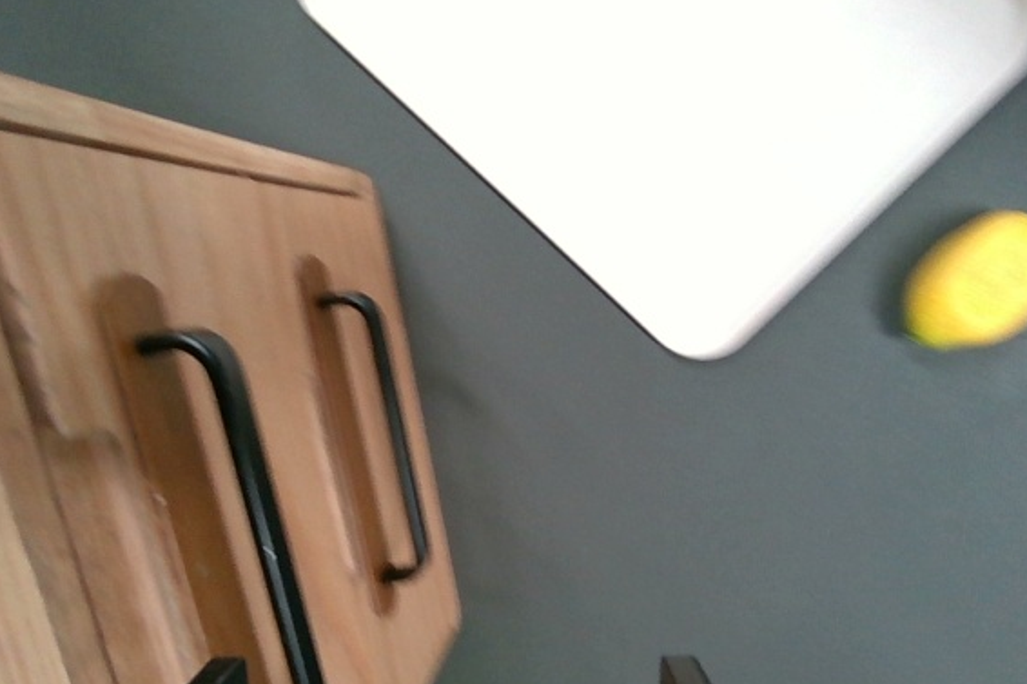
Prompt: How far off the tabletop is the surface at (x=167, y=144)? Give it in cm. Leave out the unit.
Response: 22.2

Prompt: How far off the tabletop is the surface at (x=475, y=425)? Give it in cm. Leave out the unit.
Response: 0.0

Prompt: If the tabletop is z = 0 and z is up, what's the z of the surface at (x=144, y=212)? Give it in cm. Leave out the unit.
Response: 24.9

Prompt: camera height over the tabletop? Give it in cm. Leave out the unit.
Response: 48.3

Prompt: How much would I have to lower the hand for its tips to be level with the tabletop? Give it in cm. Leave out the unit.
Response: 35.3

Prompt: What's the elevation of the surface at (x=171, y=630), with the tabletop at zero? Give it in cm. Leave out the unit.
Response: 29.7

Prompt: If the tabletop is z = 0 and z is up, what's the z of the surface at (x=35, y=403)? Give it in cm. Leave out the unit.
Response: 32.0

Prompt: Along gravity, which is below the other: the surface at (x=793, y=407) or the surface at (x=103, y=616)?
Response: surface at (x=793, y=407)

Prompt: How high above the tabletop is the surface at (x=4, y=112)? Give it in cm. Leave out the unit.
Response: 29.8

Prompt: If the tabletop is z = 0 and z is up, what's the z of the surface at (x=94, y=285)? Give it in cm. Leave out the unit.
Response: 28.4

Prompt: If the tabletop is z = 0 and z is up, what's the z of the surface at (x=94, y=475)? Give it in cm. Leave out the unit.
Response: 30.7

